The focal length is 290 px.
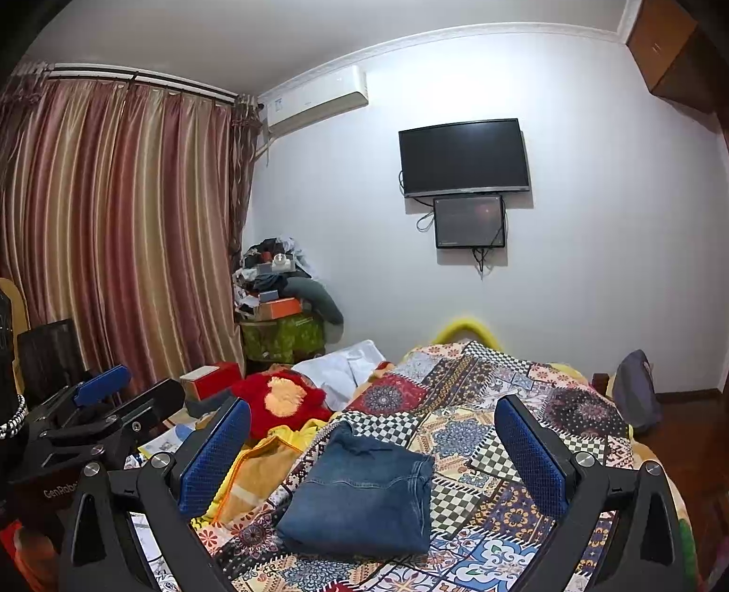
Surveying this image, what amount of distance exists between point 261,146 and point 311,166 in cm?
64.0

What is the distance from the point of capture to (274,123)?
198.2cm

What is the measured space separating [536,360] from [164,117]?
301.1 cm

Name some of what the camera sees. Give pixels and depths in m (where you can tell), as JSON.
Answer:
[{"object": "striped curtain", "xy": [109, 229]}, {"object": "red plush garment", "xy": [279, 399], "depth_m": 0.803}, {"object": "yellow-orange blanket", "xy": [255, 470], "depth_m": 0.475}, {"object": "white cloth", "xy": [341, 371], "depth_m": 1.167}, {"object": "bedspread", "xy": [462, 438], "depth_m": 0.550}]

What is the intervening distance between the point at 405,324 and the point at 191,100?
7.999 feet

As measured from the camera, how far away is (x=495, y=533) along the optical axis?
0.972ft

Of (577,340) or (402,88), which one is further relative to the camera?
(402,88)

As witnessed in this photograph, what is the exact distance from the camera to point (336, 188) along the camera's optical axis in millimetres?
1978

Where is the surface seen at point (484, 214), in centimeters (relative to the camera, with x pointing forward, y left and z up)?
(148.8, -66.6, 46.5)

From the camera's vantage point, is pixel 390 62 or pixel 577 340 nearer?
pixel 577 340

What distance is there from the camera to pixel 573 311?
137.6 cm

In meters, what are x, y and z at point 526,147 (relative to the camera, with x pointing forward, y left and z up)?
(1.350, -0.940, 0.891)

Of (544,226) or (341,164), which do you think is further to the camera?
(341,164)

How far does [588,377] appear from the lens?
4.450 feet

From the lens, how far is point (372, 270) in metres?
1.950

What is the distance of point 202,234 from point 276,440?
172.7 centimetres

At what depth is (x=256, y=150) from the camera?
223.5cm

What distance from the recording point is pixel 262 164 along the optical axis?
2.269m
